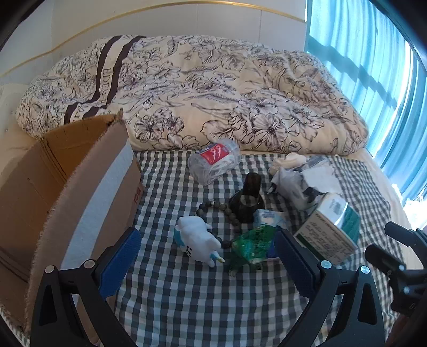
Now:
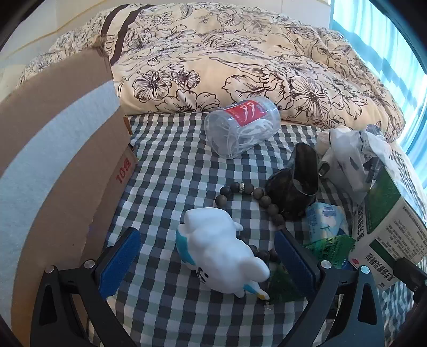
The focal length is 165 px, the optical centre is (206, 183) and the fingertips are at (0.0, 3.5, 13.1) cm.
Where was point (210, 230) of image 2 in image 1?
[191, 226]
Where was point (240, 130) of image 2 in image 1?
[211, 167]
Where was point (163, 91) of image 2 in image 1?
[158, 135]
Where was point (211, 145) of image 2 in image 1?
[193, 175]
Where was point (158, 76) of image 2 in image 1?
[153, 121]
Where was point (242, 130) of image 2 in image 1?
[212, 166]
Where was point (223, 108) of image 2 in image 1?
[199, 152]
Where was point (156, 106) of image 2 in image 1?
[153, 145]
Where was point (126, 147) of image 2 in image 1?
[139, 182]
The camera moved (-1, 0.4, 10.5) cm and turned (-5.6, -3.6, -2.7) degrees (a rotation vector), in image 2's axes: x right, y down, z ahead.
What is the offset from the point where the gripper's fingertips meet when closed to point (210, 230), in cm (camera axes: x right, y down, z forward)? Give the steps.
Match in image 1: (191, 226)
Lens distortion: small
Without the rotation = (191, 226) rotated by (5.6, 3.6, 2.7) degrees = (200, 209)
Shift in y = 209 - 230 = -21 px
Pixels from centre = 209 - 183 = 26 px
Depth = (focal length * move down - pixels from centre * move ahead) / shift = (165 * 0.4 - 26 * 10.5) / (-21) = (66 - 273) / (-21) = -207 / (-21) = 9.9 cm
Right of the camera = (x - centre x) * depth / focal length = (210 - 206) * 9.9 / 165 = 0.2 cm
Down from the camera = (y - centre y) * depth / focal length = (230 - 183) * 9.9 / 165 = 2.8 cm
Offset = (right, down, depth) - fingertips = (0.2, 2.8, 9.9) - (0.0, 3.5, 13.1) = (0.2, -0.7, -3.2) cm
Is that point where the fingertips would close? maybe
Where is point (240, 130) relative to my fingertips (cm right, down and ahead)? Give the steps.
Match in image 1: (211, 167)
Lens distortion: too large to triangulate
Depth by eye: about 16.4 cm
Right of the camera: about 3.6 cm
Down from the camera: about -5.5 cm
Offset = (right, down, depth) - fingertips = (3.6, -5.5, 16.4) - (0.0, 3.5, 13.1) = (3.6, -9.0, 3.3) cm
Is that point where the fingertips would close? no
